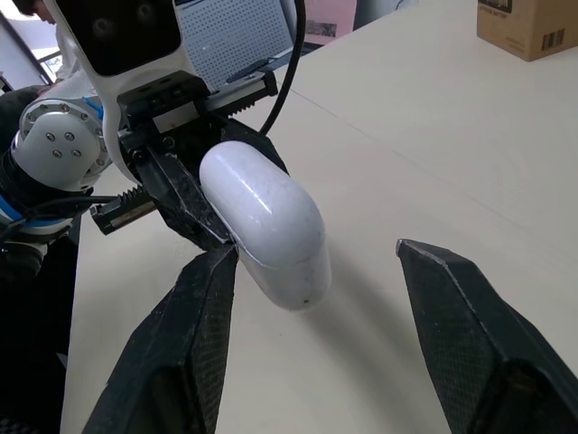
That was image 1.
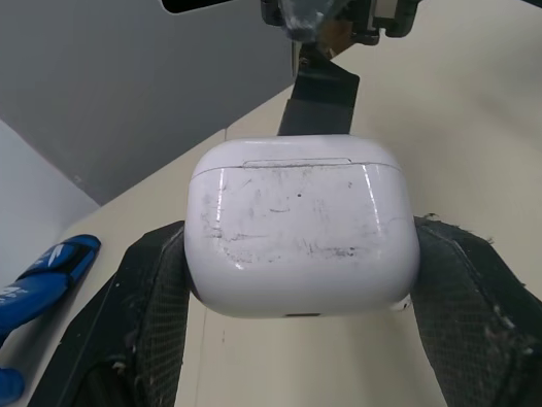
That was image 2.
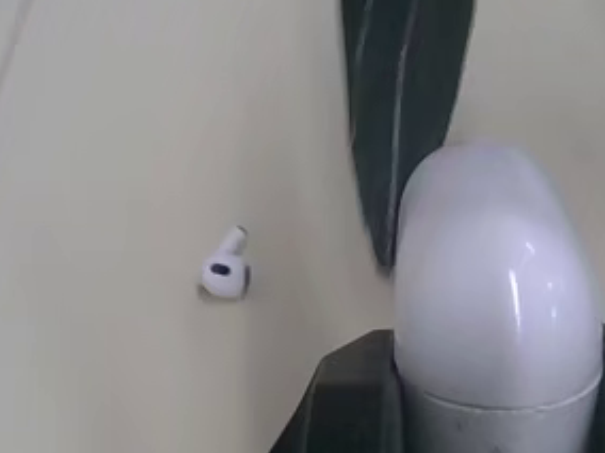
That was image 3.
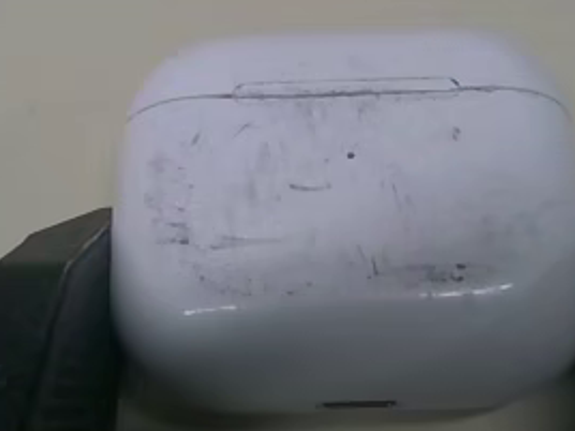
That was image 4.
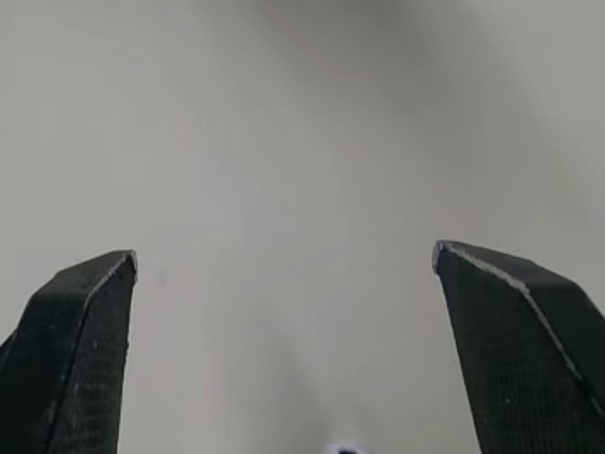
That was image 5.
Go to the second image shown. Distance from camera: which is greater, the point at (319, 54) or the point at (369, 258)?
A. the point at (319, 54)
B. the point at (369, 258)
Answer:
A
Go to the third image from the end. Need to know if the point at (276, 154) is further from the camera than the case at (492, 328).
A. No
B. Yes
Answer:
B
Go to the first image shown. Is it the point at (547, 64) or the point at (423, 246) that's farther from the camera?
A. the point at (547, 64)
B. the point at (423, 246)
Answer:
A
